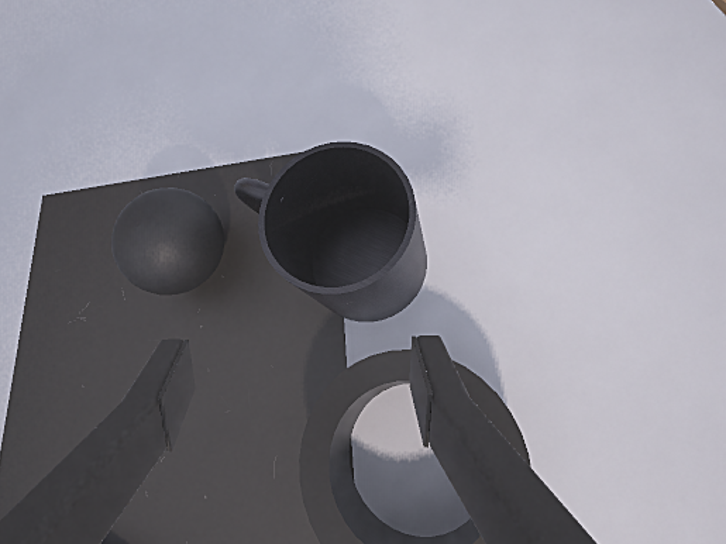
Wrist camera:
hmm, the mug... left of my hand or right? Answer: right
How far above or below the gripper's pointing line does the roll of tape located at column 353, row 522 sit in the in-hand camera? Answer: 11.6 centimeters down
Horizontal and vertical move so the jaws point at point column 367, row 439? Answer: 3.1 centimeters right, 11.6 centimeters down
Would the mug remain out ahead of the end effector after it moves 33 centimeters forward? True or false? Answer: false
what depth is point column 66, row 27 at Answer: 45.4 centimeters
In the tool frame, what is the left/right and up/down move toward point column 66, row 27? Answer: 23.4 centimeters left, 10.2 centimeters up
What horizontal-and-vertical displacement aligns the gripper with point column 206, row 416? Answer: 6.7 centimeters left, 12.3 centimeters down
At what distance from the camera does the roll of tape appear? Answer: 22.9 centimeters
